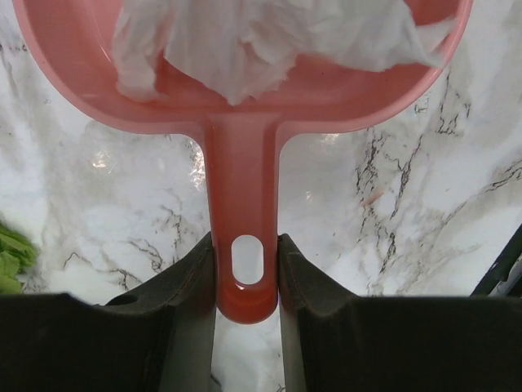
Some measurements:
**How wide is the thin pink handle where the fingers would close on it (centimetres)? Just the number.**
2.5

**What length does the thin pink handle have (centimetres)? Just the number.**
8.2

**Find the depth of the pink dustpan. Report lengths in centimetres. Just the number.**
12.8

